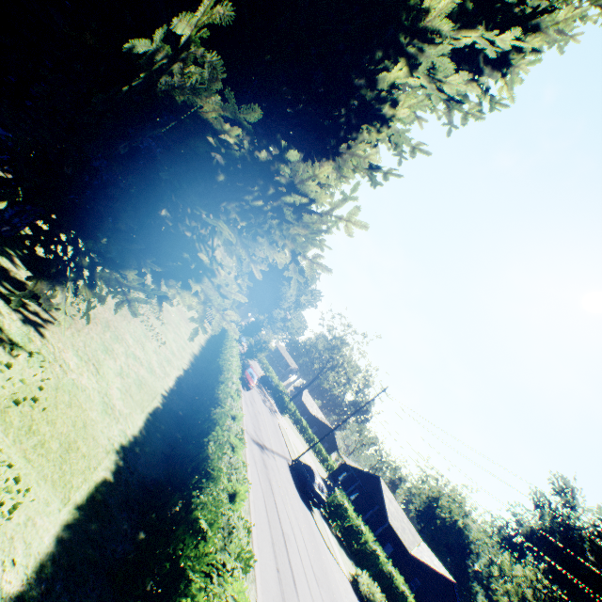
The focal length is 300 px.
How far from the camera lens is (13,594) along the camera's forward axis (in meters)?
3.37

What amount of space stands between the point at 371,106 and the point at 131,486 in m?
10.1

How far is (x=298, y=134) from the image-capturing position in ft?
29.7

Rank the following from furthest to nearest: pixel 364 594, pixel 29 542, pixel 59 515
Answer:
pixel 364 594
pixel 59 515
pixel 29 542

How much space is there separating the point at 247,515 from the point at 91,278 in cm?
956

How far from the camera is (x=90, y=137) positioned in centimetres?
584

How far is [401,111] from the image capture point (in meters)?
7.04

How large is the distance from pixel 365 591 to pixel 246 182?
82.3 feet

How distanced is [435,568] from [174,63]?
4550 centimetres

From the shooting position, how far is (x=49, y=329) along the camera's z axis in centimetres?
693

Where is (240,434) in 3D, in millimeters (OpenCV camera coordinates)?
(-1883, 4132, 9344)

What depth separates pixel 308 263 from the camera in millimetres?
9273

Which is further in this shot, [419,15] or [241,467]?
[419,15]

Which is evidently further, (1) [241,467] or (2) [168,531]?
(1) [241,467]

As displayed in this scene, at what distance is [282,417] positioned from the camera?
1956 inches

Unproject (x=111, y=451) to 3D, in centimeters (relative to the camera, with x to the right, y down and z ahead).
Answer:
(-396, 315, 629)

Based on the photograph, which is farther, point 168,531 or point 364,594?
point 364,594

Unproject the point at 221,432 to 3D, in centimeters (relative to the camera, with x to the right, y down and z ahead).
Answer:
(-202, 333, 765)

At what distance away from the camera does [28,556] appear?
12.2 feet

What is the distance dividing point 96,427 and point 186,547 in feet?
11.3

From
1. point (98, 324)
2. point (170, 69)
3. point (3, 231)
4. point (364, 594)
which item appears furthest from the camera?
point (364, 594)

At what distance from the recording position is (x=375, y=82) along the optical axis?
713 centimetres

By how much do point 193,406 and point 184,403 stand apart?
0.74 metres
